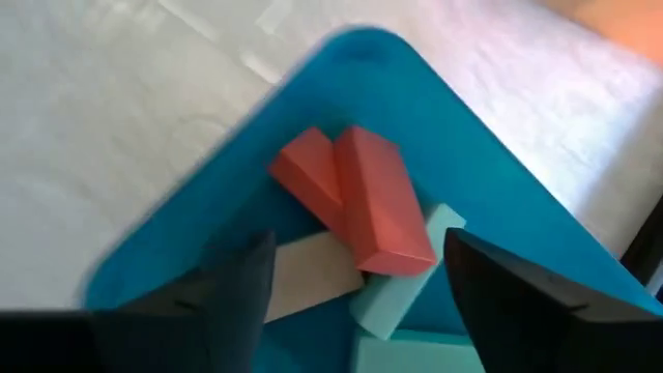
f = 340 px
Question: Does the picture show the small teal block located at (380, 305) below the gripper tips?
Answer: Yes.

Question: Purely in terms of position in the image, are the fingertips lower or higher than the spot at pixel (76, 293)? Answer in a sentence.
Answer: The fingertips are higher in the image.

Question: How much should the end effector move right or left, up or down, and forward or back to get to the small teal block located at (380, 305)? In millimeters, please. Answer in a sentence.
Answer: The arm brings its fingertips to the small teal block located at (380, 305) by translating the gripper 9 mm right, 34 mm down and 11 mm forward.

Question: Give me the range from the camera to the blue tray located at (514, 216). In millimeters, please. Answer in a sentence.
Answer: In camera coordinates, the blue tray has a depth of 127 mm.

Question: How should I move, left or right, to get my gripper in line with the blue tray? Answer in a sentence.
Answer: For alignment with the blue tray, the direction of travel is right.

